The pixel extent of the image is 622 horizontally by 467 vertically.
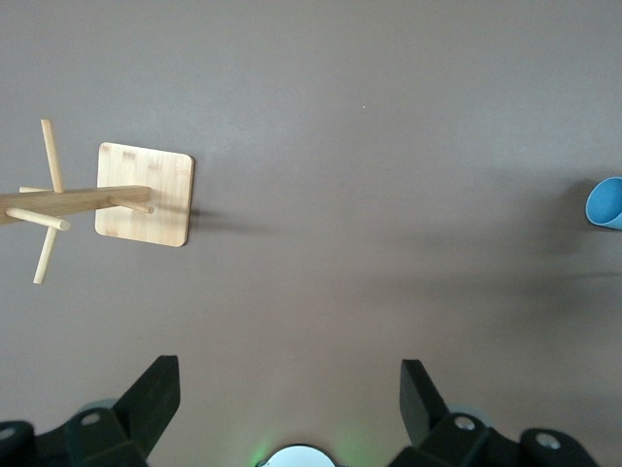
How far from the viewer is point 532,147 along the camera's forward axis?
62.0 centimetres

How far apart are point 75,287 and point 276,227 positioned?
38.8 cm

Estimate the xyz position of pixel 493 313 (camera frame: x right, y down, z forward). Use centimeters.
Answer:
(31.8, 13.5, 66.5)

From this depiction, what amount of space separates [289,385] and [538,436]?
647mm

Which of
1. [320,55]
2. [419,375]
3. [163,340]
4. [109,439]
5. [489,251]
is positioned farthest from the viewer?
[163,340]

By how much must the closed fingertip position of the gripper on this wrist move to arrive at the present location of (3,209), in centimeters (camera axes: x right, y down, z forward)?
(-28.0, -8.8, 18.5)

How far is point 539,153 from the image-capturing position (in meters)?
0.621

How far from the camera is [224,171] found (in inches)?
25.28

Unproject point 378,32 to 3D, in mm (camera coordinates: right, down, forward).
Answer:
(104, -329, 601)

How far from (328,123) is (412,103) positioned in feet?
0.460

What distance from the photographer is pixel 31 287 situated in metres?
0.685

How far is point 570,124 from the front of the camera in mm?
613

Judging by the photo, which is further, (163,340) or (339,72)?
(163,340)

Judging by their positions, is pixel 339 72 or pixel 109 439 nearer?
pixel 109 439

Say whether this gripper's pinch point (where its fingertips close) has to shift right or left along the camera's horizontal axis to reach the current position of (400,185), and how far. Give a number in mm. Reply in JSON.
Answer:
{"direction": "right", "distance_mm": 157}

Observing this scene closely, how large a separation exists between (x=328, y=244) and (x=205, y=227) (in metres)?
0.216

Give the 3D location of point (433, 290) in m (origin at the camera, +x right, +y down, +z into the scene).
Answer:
(0.211, 0.093, 0.662)

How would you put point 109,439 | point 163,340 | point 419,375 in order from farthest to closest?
point 163,340 > point 419,375 > point 109,439

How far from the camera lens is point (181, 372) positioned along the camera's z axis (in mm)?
702

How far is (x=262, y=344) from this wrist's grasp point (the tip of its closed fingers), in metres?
0.547

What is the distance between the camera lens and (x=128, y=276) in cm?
67.6

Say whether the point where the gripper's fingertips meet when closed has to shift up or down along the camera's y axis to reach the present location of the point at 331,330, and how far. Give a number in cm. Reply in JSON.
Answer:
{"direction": "down", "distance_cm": 10.4}

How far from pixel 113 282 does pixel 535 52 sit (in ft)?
2.676

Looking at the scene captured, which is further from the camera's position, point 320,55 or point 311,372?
point 311,372

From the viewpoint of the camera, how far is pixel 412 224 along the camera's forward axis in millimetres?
646

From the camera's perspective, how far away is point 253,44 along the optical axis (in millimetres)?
609

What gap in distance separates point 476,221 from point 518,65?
0.257m
